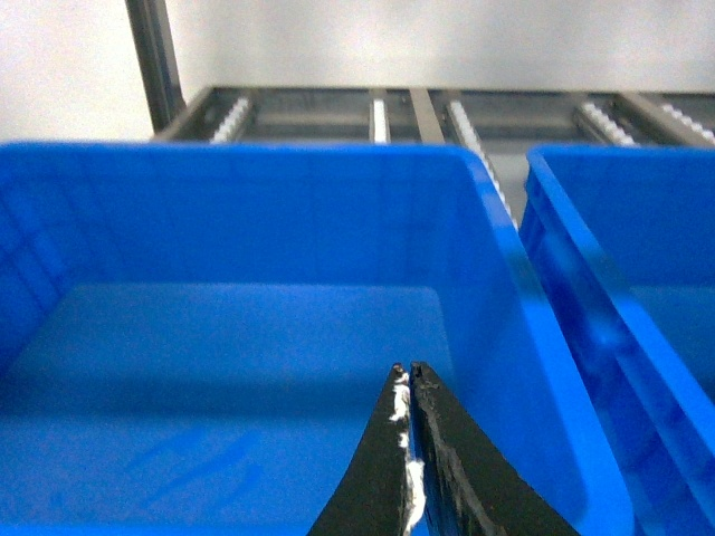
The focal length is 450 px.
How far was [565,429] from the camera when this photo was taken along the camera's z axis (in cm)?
18.9

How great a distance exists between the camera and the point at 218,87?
97.0 centimetres

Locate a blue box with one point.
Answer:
(247,211)

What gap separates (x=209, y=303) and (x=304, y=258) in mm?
109

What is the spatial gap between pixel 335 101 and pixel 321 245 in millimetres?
644

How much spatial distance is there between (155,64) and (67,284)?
50.5 cm

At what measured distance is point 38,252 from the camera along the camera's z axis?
0.43 metres

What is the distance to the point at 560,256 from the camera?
1.011 ft

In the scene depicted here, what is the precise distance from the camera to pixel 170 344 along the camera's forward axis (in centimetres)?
42.7

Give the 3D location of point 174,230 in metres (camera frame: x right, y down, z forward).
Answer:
(-0.189, -0.047, 0.444)

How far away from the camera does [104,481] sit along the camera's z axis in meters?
0.33

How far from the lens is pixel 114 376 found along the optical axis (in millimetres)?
400

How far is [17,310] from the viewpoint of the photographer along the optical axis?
1.358 ft

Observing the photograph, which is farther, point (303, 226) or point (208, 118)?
point (208, 118)

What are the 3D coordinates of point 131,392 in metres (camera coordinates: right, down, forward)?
(-0.204, 0.099, 0.389)

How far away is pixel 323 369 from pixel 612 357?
24.2cm

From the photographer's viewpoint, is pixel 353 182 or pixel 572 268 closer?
pixel 572 268

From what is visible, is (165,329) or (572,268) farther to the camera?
(165,329)
